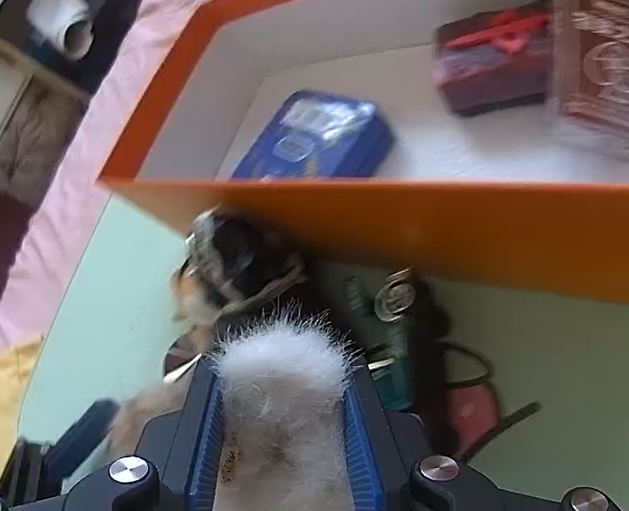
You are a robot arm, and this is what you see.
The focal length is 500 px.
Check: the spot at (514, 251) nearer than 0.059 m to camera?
no
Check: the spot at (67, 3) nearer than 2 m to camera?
yes
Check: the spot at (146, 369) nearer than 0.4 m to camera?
yes
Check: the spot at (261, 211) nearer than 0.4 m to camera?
yes
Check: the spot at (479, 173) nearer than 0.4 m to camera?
yes
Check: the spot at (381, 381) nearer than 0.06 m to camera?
no
